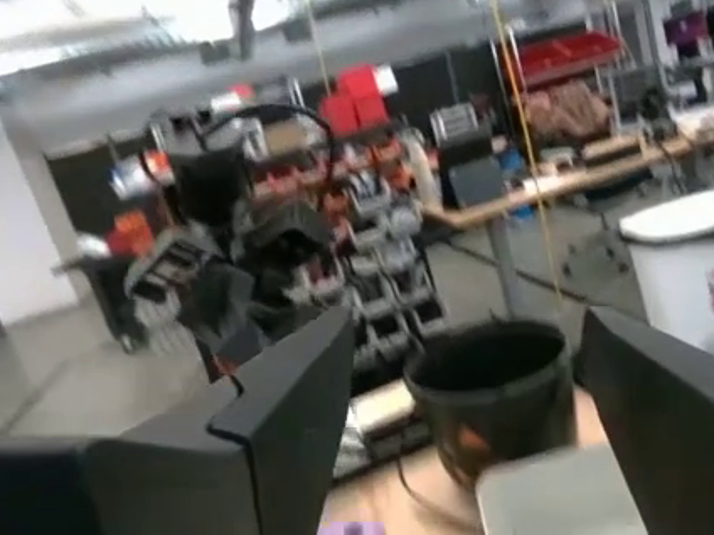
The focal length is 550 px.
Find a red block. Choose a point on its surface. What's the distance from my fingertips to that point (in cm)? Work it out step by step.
Where the fingertips would meet: pixel (466, 329), depth: about 10.9 cm
Red block: pixel (337, 105), depth: about 220.3 cm
Ahead = object depth - fingertip depth = 220.3 - 10.9 = 209.4 cm
Right of the fingertips: about -31.6 cm
Down from the fingertips: about -54.9 cm
Straight-line distance = sqrt(ahead^2 + right^2 + down^2) = sqrt(209.4^2 + (-31.6)^2 + (-54.9)^2) = 218.8 cm
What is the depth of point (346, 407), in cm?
9.8
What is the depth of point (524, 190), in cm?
240.3
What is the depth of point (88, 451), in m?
0.034
